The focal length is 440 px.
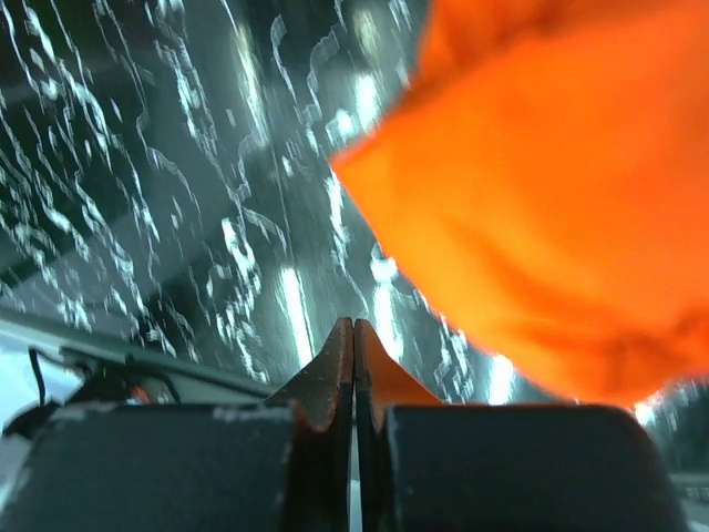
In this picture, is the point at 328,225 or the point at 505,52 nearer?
the point at 505,52

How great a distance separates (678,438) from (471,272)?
0.808 ft

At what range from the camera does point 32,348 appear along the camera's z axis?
0.65 m

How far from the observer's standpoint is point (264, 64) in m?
0.26

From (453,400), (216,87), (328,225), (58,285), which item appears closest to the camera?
(216,87)

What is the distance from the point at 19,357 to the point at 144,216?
0.53 metres

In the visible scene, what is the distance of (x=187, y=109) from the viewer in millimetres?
299

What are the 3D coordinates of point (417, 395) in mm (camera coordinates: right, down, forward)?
(11, 24, 82)

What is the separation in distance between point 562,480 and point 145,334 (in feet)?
1.84

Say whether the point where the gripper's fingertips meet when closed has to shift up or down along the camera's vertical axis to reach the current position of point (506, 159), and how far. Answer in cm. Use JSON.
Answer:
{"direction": "up", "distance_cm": 6.4}

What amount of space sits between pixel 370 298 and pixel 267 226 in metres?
0.10

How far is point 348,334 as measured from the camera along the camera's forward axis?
12.4 cm

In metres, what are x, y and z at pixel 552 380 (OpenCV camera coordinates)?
(0.107, 0.061, 0.238)

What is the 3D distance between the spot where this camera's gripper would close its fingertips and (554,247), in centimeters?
10.0

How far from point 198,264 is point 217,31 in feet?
0.68

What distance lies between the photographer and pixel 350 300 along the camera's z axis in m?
0.36

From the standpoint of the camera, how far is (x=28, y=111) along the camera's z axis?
1.174 ft

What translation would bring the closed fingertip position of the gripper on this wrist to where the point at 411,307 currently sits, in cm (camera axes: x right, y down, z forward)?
(4.2, 0.9, 18.6)

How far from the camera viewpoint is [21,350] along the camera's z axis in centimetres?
68.8

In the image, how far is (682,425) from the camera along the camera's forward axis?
1.013 ft

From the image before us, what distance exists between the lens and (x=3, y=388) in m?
0.77

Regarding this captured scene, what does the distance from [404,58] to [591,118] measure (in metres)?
0.11

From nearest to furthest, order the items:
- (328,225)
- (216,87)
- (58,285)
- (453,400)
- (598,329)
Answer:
(598,329)
(216,87)
(328,225)
(453,400)
(58,285)

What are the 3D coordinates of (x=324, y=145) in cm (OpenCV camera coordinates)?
(-2.2, -8.0, 27.8)

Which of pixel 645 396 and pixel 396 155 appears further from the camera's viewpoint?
pixel 645 396

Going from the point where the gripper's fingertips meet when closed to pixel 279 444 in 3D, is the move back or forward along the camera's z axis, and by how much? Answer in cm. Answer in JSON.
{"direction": "back", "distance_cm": 11.5}

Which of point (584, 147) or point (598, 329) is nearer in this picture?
point (584, 147)
